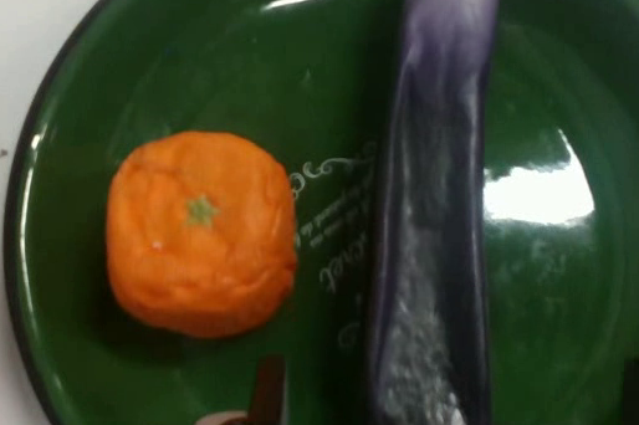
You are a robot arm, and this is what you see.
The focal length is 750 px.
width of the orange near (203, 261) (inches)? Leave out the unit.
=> 2.1
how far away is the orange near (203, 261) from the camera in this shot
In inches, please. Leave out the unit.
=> 7.9
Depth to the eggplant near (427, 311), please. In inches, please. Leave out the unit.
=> 8.4
